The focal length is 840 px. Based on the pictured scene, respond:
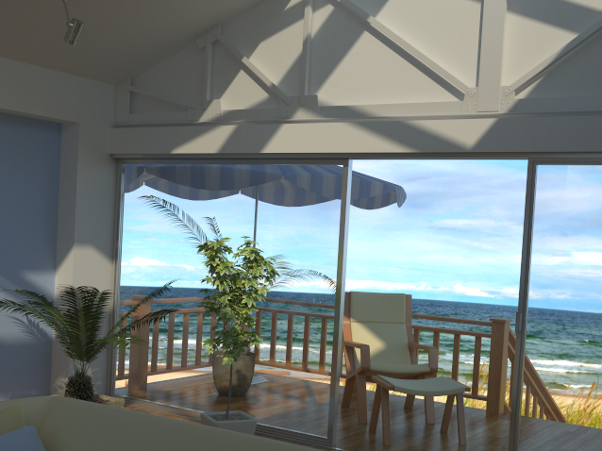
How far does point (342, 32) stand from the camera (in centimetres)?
575

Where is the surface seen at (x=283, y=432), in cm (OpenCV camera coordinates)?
(-12, 147, 588)

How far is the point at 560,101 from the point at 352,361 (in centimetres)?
303

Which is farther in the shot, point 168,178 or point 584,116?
point 168,178

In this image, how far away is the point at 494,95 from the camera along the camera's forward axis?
504 centimetres

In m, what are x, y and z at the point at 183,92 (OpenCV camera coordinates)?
(-0.90, -1.01, 6.54)

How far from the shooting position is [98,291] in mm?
6205

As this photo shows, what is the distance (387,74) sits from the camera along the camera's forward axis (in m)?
5.54

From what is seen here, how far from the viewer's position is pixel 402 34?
5.49 meters

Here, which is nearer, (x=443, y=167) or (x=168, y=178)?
(x=168, y=178)

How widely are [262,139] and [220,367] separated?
1729mm

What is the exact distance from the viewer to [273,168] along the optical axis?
6.06 metres

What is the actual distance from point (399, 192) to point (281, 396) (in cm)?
253

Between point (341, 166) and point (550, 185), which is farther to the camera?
point (341, 166)

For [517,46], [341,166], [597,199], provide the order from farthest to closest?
[341,166] → [517,46] → [597,199]

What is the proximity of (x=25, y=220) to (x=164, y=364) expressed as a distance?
152 cm

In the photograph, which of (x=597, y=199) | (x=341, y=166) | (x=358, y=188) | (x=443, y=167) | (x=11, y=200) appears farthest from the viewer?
(x=443, y=167)

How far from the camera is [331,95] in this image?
5781 mm

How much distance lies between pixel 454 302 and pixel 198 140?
640 centimetres

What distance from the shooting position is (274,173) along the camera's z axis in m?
6.06

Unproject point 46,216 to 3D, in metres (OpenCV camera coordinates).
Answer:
(-1.97, -0.06, 6.61)

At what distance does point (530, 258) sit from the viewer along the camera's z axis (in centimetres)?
490

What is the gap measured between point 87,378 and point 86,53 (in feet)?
7.74
